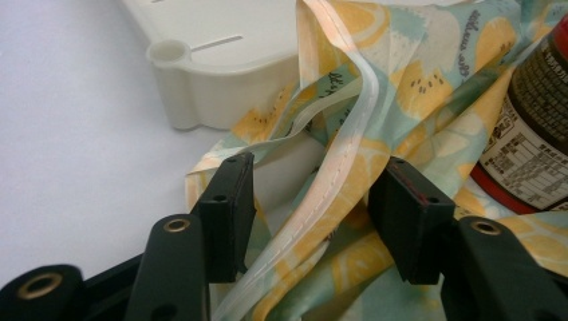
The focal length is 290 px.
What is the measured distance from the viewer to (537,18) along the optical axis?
5.03 inches

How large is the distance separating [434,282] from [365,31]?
0.073 metres

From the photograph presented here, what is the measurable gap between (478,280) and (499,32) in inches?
4.14

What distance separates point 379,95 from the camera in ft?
0.280

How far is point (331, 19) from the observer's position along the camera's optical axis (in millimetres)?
89

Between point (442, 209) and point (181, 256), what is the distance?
5.5 cm

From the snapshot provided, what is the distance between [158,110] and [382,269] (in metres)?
0.123

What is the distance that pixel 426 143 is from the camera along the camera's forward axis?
0.104 meters

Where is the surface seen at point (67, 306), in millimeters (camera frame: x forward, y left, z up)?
(49, 37, -25)

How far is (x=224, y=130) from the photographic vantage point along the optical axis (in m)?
0.139

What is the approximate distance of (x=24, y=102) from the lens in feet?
0.456

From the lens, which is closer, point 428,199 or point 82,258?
point 428,199

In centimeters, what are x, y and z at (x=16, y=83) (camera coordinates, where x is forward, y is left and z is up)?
(14.5, 13.5, 3.9)

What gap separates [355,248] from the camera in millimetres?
85

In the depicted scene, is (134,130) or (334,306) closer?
(334,306)

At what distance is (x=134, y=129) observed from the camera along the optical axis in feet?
0.444

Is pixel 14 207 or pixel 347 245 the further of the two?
pixel 14 207

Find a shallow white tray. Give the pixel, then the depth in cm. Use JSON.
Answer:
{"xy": [201, 74], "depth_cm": 10.7}
